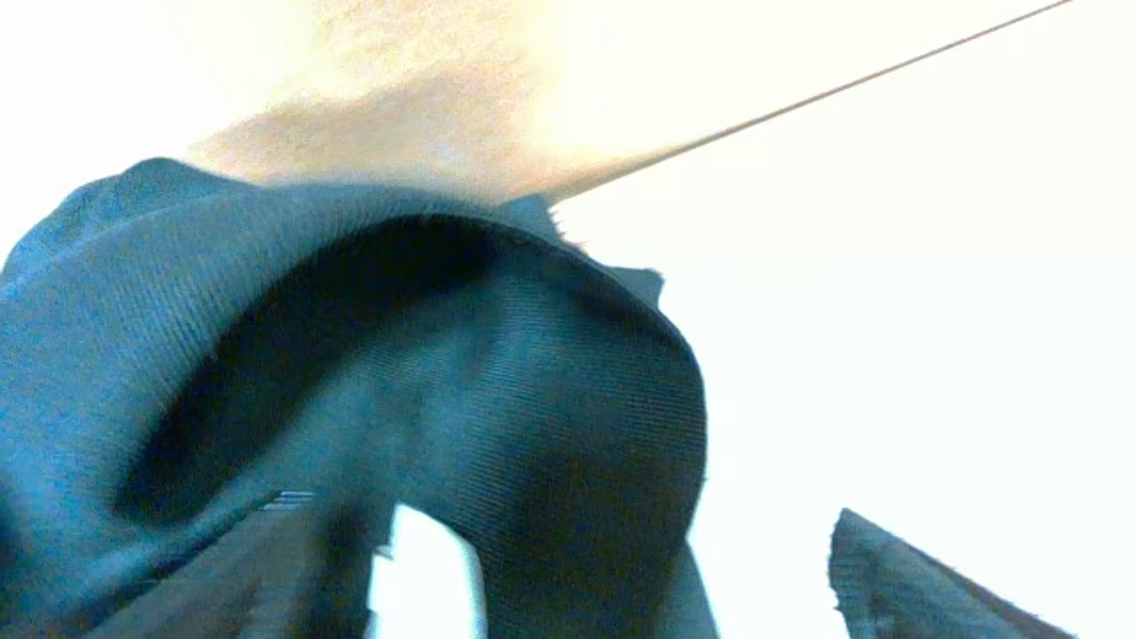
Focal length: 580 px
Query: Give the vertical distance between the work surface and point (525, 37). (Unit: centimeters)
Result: 12.6 centimeters
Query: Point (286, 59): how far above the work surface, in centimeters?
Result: 16.1 centimeters
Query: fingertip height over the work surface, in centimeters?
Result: 18.3 centimeters
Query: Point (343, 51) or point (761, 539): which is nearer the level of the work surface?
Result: point (761, 539)
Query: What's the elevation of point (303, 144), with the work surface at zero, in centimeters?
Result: 12.5 centimeters
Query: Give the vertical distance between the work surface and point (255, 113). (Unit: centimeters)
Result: 14.8 centimeters
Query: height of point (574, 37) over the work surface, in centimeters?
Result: 11.5 centimeters
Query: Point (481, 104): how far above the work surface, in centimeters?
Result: 10.2 centimeters
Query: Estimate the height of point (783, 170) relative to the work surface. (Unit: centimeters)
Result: 0.0 centimeters
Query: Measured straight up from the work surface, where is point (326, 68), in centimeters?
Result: 15.1 centimeters
